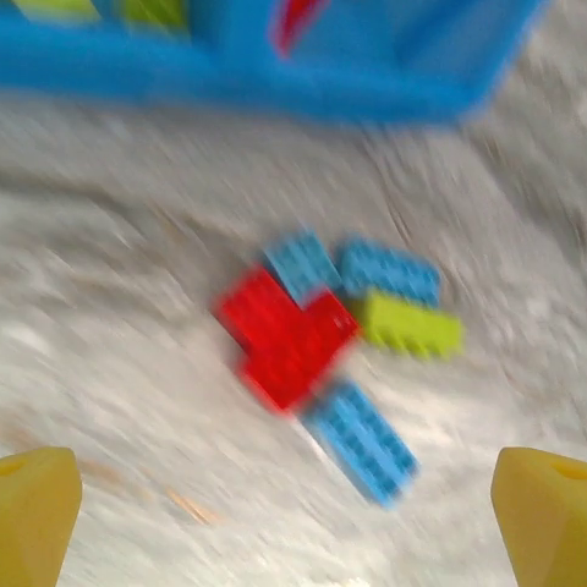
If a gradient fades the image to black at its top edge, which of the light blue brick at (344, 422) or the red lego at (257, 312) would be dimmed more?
The red lego.
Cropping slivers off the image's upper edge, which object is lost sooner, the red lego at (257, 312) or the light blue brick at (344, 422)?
The red lego.
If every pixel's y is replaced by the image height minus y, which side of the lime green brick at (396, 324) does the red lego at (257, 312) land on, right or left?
Left.
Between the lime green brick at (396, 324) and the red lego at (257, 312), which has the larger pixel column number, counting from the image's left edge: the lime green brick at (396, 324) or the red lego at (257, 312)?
The lime green brick.
